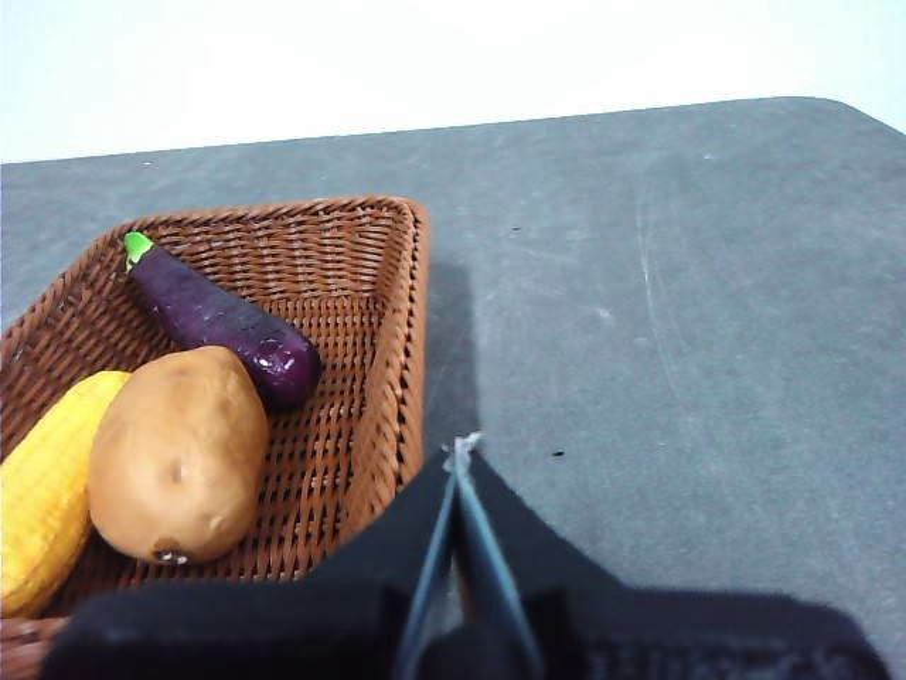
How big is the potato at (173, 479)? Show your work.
Real span ≈ 8.3 cm
Opposite edges: (159, 562), (196, 348)
Span in the image = sqrt((196 - 159)^2 + (562 - 348)^2) = 217 px
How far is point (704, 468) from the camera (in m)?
0.278
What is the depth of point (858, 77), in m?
0.692
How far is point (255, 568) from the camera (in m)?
0.243
